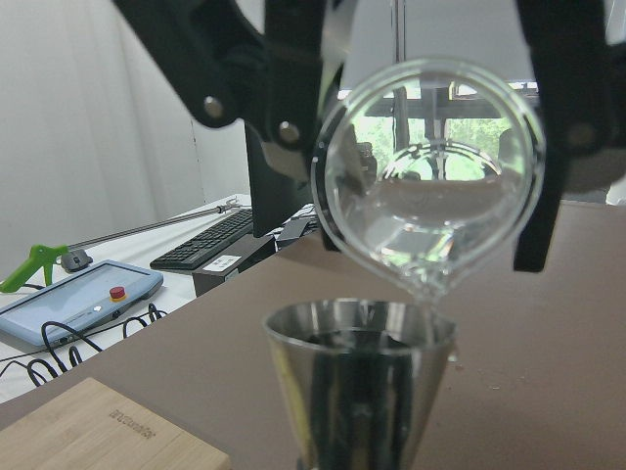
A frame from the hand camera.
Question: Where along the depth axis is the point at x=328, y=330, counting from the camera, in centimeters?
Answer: The camera is 22.3 cm from the point at x=328, y=330.

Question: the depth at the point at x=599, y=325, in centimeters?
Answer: Approximately 61.0 cm.

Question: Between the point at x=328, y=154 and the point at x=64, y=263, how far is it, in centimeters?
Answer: It's about 122.3 cm.

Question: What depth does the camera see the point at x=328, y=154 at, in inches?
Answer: Its depth is about 5.6 in.

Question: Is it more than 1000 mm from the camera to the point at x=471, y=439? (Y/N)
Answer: N

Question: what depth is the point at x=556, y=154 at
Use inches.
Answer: That's 4.6 in.

